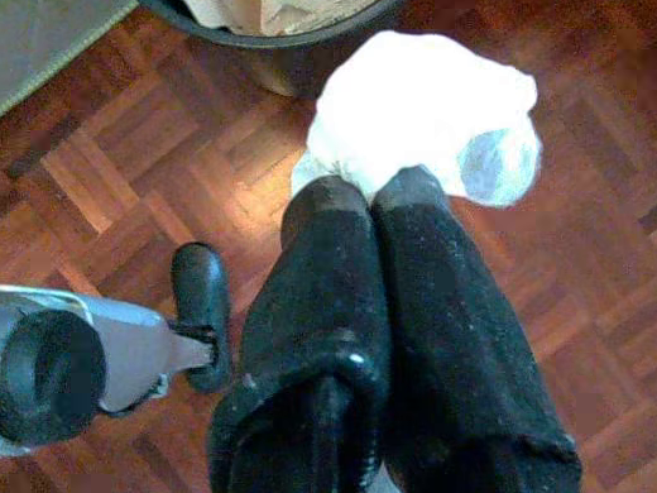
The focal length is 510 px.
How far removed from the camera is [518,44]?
0.614 meters

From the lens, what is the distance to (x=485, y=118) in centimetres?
9.1

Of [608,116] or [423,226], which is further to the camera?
[608,116]

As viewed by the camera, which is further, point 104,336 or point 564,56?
point 564,56

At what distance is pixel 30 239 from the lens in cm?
68.0

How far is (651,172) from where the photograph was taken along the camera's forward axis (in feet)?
2.057

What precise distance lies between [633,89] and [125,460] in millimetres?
816

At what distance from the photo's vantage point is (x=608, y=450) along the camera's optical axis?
25.45 inches

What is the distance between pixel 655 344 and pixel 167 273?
64.6cm

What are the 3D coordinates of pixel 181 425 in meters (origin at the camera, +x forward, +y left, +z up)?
(0.672, 0.194, -0.236)

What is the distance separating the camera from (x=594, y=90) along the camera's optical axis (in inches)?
24.27

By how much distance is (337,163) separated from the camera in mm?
80

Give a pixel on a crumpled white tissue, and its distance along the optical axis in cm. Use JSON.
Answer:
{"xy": [422, 120], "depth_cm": 8.5}

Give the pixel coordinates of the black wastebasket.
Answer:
(272,43)

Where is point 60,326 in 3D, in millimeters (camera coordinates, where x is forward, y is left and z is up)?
(294, 153, -46)

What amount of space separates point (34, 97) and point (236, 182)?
0.281 m

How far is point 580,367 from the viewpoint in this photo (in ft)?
2.114

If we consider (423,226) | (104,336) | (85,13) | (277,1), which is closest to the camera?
(423,226)

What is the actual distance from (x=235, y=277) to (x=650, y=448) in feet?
1.931
